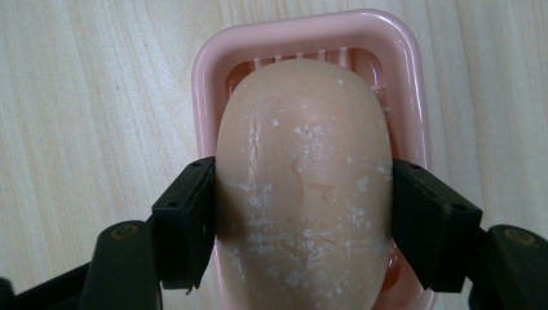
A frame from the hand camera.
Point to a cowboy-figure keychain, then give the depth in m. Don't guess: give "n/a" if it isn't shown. n/a
